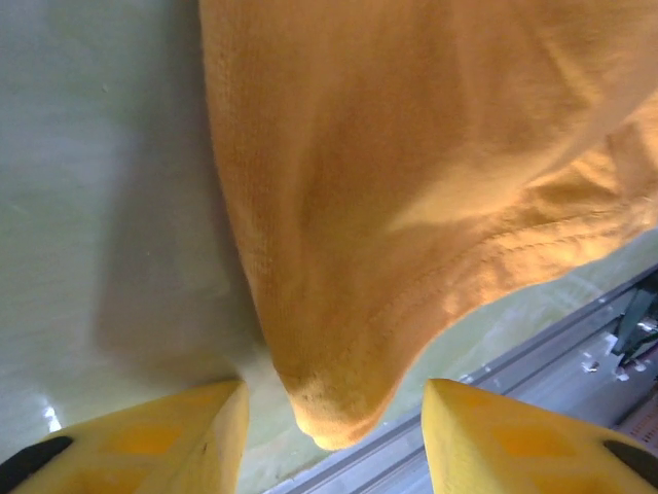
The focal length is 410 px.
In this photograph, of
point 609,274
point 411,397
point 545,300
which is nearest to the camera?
point 411,397

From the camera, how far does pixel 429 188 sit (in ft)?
0.27

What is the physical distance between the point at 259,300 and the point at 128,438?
0.03m

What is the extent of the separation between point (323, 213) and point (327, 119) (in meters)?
0.02

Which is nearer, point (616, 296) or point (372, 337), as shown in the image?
point (372, 337)

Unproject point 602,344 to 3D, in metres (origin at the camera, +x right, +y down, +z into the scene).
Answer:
(0.196, 0.070, 0.287)

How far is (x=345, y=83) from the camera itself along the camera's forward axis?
6.8 centimetres

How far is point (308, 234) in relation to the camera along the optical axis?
7.7cm

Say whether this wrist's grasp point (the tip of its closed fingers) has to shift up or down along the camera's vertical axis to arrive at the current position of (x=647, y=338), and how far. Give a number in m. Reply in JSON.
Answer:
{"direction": "down", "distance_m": 0.040}

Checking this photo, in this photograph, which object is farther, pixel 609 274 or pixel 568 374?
pixel 568 374

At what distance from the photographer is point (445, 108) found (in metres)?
0.08

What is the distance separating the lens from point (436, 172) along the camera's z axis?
3.23 inches

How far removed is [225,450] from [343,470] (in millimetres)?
81

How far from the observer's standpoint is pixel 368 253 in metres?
0.09

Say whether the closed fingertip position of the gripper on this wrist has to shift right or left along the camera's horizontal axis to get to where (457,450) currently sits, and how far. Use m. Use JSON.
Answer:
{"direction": "right", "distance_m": 0.021}

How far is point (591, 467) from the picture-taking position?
0.06m

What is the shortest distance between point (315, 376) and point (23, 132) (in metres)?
0.07

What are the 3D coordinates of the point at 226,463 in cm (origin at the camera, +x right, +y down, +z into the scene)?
(-2.0, 4.2, 7.8)

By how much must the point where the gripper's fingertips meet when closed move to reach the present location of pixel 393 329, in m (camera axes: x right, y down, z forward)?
(0.014, -0.010, 0.002)

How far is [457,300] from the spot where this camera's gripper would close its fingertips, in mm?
37

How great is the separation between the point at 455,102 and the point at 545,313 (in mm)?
142

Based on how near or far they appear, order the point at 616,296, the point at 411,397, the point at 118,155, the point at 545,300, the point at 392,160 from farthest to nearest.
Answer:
the point at 616,296
the point at 545,300
the point at 411,397
the point at 392,160
the point at 118,155

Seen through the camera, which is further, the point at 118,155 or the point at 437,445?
the point at 437,445

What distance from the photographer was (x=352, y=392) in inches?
3.58

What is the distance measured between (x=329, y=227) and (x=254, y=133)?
25 millimetres

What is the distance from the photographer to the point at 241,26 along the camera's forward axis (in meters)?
0.05

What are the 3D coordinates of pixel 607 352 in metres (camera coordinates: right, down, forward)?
(0.209, 0.080, 0.301)
